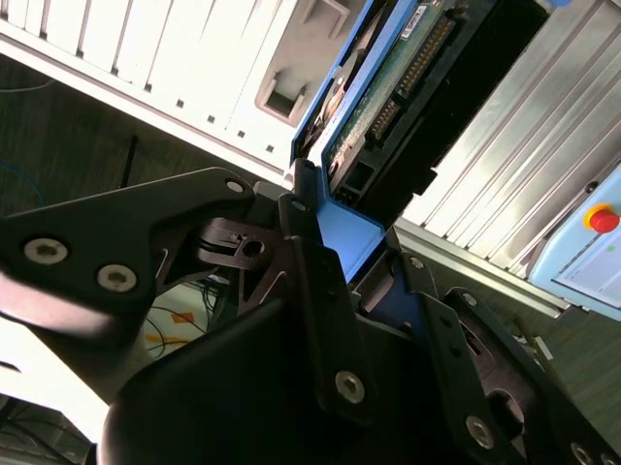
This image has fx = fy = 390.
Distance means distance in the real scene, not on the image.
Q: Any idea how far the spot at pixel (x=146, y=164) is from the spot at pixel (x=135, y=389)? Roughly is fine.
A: 1.46 m
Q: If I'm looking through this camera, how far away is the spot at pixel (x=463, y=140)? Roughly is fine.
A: 0.48 m
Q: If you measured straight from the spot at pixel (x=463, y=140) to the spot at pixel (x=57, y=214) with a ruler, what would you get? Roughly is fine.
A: 0.48 m
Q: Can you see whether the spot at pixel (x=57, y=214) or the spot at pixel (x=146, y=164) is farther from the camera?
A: the spot at pixel (x=146, y=164)
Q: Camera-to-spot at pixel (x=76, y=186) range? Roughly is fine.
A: 1.43 m
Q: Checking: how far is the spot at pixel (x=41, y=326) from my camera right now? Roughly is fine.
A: 0.07 m
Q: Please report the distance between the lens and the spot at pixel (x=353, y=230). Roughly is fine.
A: 0.14 m
